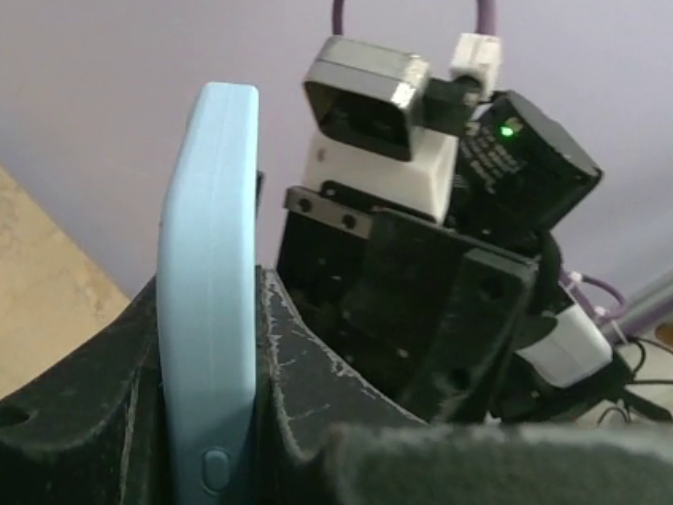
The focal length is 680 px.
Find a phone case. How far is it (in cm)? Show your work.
Location: (210, 245)
Edge pixels: (157, 311), (254, 312)
Span in pixels = √((254 - 157)² + (312 - 311)²) = 97 px
True span ≈ 1.3 cm
Distance = focal length · true span / span in pixels = 680 · 1.3 / 97 = 9.1 cm
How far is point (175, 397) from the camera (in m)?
0.090
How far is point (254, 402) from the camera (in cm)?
8.8
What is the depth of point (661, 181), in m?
0.735
